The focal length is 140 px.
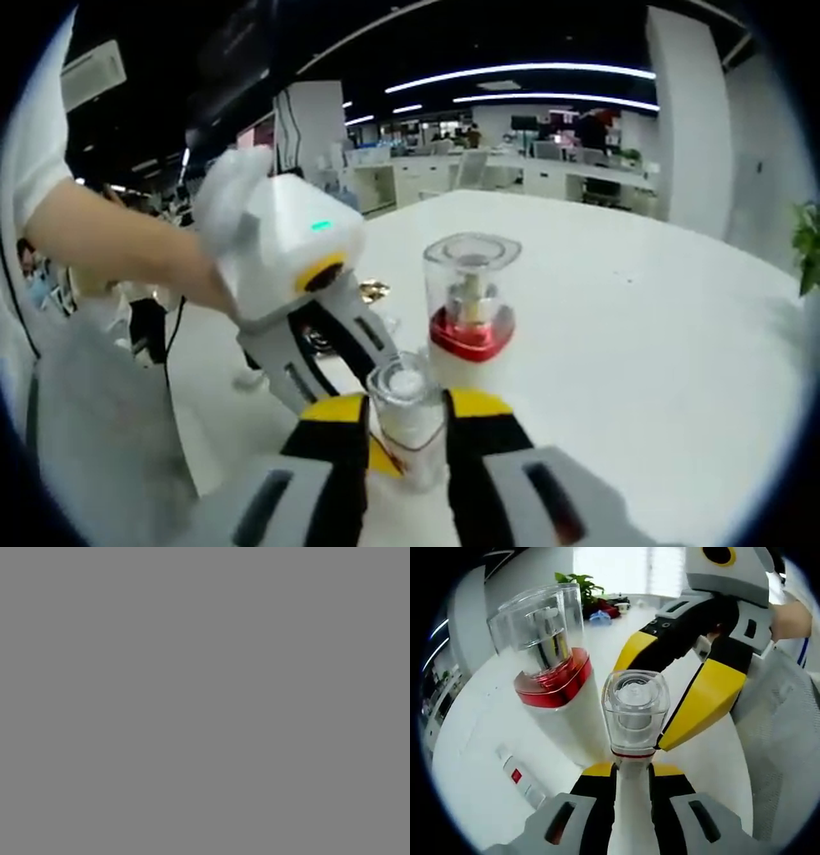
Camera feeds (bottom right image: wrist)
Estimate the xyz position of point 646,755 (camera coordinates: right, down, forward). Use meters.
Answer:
(0.011, 0.030, 0.077)

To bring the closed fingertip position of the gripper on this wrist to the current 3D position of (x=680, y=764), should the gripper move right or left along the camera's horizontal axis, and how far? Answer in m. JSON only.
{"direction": "right", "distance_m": 0.068}

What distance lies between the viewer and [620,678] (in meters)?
0.07

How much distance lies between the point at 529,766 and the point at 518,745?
0.05 meters

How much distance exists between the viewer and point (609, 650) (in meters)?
0.36

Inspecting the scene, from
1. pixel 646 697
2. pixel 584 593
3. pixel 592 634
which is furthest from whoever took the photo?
pixel 584 593

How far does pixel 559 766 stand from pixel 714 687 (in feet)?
0.59

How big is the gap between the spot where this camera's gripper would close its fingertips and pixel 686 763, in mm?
83

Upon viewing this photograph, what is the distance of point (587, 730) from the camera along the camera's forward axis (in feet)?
0.25

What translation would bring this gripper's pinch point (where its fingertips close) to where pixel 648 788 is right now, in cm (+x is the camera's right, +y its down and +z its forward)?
(2.5, 4.3, 0.7)

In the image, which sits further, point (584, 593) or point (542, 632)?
point (584, 593)

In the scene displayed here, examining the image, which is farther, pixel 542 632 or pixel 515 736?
pixel 515 736

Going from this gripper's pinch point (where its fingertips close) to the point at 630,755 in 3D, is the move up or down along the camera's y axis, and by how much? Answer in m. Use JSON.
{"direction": "up", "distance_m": 0.021}

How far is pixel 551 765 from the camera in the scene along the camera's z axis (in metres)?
0.14

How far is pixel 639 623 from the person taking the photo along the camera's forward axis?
599mm

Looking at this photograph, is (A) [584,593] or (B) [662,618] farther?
(A) [584,593]

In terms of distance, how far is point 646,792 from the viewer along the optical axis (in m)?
0.13

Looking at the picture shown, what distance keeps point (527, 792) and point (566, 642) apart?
15.2cm

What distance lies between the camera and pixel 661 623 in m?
0.08

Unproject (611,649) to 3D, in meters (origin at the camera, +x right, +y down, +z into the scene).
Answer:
(-0.050, -0.156, 0.362)

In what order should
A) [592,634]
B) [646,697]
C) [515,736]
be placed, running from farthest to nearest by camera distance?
[592,634] > [515,736] > [646,697]

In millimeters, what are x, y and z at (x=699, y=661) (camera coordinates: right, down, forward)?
(198, -122, 329)

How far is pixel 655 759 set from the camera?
0.15m

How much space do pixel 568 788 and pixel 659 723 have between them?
13.8 centimetres

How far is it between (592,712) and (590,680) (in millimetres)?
18

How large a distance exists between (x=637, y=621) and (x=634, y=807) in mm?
764

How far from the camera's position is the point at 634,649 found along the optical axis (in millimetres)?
78
